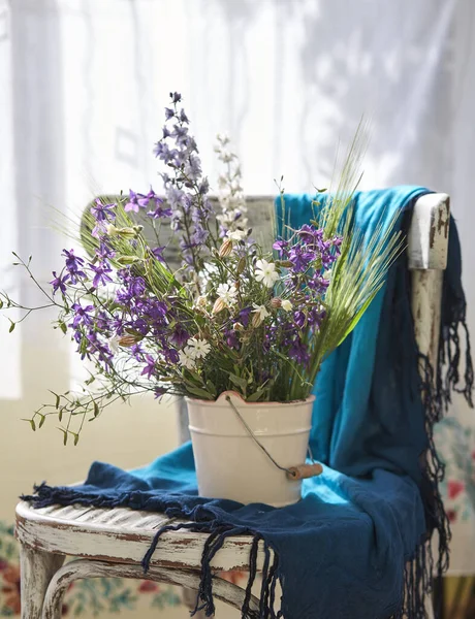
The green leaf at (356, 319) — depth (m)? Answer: 1.48 metres
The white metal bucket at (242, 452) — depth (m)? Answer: 1.41 metres
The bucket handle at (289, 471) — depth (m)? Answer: 1.42 metres
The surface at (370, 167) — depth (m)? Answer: 2.14 metres
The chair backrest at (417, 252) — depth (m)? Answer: 1.60 metres
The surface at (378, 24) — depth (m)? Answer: 2.13 metres
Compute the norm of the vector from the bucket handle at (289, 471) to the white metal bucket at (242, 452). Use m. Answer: 0.06 metres
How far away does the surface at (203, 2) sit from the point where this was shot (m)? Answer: 2.08 metres
